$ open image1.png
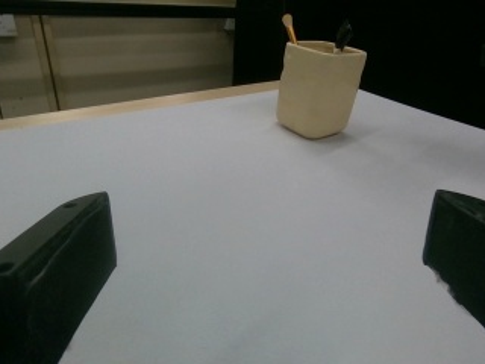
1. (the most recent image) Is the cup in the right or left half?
Right
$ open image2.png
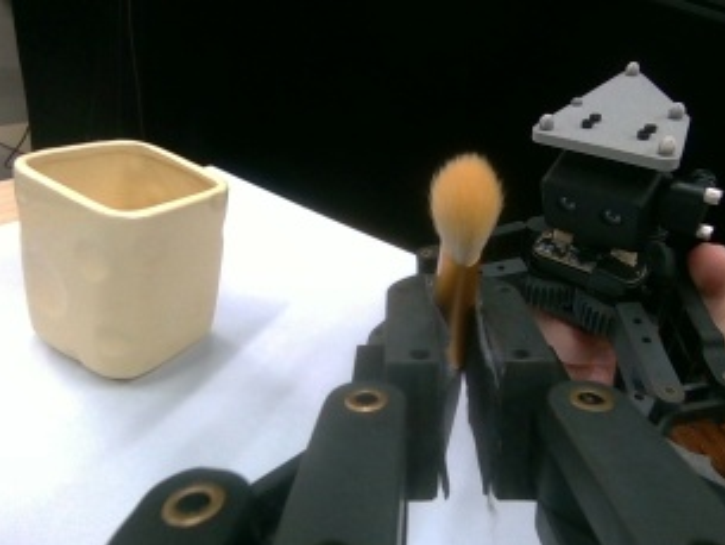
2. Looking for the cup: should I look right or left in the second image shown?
Left
